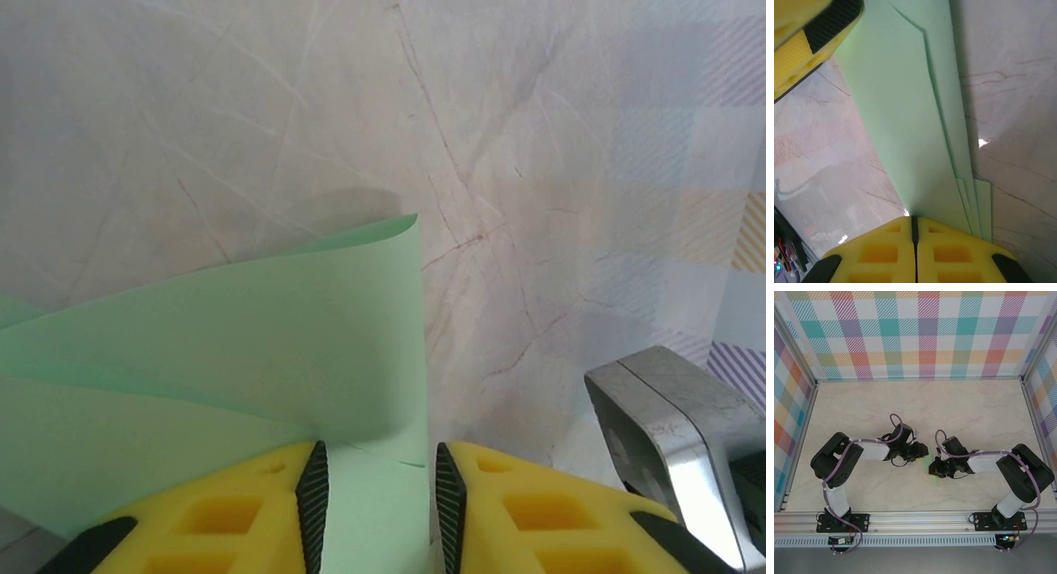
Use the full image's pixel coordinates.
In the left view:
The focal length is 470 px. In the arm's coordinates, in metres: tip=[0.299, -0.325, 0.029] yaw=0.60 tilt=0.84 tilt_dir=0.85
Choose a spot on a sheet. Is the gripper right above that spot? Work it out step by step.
Sheet: at (241, 347)
Spot straight below the gripper: (347, 447)
Offset right in the picture ≈ -0.023 m
Offset up in the picture ≈ 0.030 m
Picture right, in the arm's axes = (cos(yaw), sin(yaw)) = (cos(0.60), sin(0.60)) = (0.825, 0.565)
Picture up, in the arm's axes = (-sin(yaw), cos(yaw)) = (-0.565, 0.825)
Move = offset right · picture right + offset up · picture up = -0.023 · (0.825, 0.565) + 0.030 · (-0.565, 0.825) = (-0.036, 0.012) m
New position = tip + move = (0.299, -0.325) + (-0.036, 0.012) = (0.263, -0.313) m
Distance to move = √((-0.036)² + 0.012²) = 0.038 m
Lined up (within 0.02 m)? 0.038 ≥ 0.02, so no
